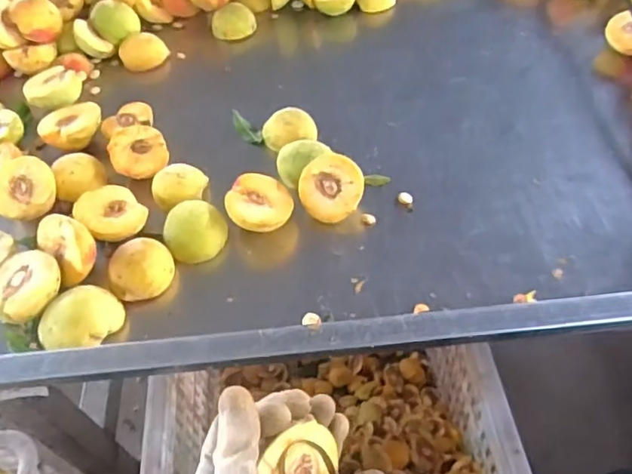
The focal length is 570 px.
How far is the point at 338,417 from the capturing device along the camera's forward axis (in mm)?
357

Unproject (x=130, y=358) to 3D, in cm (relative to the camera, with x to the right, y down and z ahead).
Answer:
(-13.7, 8.9, 42.2)

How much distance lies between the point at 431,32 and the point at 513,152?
0.834 feet

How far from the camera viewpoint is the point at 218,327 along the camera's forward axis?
1.603 ft

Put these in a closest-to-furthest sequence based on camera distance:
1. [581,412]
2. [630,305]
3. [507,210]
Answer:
[630,305], [507,210], [581,412]

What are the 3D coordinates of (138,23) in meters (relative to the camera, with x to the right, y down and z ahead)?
(-0.236, -0.284, 0.759)

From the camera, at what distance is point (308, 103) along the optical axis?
664 mm

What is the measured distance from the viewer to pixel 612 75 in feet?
2.192

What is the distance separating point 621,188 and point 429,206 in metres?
0.189

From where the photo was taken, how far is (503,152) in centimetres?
59.7

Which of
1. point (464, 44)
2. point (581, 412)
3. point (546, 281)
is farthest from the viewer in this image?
point (581, 412)

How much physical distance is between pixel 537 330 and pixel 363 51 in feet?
1.570

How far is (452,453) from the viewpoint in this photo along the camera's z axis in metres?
0.653

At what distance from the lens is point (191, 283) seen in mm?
520

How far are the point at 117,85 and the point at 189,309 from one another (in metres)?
0.421

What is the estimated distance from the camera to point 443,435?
683mm

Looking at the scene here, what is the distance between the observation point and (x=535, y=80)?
26.17 inches

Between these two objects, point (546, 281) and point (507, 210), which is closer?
point (546, 281)

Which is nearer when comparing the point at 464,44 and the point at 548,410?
the point at 464,44

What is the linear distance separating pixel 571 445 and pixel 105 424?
2.165ft

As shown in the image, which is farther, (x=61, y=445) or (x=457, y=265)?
(x=61, y=445)

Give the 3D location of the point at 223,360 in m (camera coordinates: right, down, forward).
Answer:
(-0.067, 0.089, 0.413)

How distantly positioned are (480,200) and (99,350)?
36.7cm
